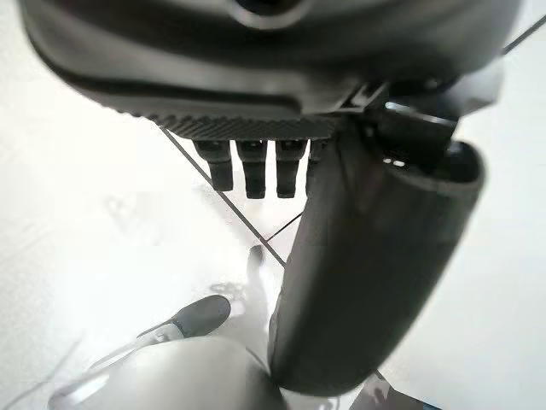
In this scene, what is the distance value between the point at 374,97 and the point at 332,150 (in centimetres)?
1.4

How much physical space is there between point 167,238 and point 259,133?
1.865 feet

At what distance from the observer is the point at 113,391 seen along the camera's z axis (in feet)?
0.442

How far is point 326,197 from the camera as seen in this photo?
0.201 feet

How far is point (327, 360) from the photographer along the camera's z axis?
3.05 inches

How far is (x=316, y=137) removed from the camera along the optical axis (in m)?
0.076

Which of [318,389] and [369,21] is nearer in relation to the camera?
[369,21]

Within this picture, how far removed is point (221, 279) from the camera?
1.898ft

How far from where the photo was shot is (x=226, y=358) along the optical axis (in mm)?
137

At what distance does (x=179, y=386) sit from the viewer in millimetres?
124

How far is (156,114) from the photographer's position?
2.47 inches

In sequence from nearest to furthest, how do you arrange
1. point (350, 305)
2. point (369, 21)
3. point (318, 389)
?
point (369, 21), point (350, 305), point (318, 389)

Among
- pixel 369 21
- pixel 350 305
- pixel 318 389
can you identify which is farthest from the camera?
pixel 318 389

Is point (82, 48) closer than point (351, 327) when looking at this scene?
Yes

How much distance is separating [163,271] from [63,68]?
57.4 centimetres

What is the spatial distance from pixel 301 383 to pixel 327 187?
0.070m

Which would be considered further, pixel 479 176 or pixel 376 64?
pixel 479 176

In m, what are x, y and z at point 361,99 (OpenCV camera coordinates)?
(0.015, -0.023, 0.053)

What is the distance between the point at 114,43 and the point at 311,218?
0.170 feet

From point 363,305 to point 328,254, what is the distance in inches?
0.59

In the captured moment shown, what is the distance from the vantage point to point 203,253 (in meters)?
0.586

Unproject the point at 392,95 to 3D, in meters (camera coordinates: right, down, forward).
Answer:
(0.021, -0.023, 0.051)

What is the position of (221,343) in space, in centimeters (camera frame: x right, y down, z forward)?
(-3.6, 7.4, 14.9)
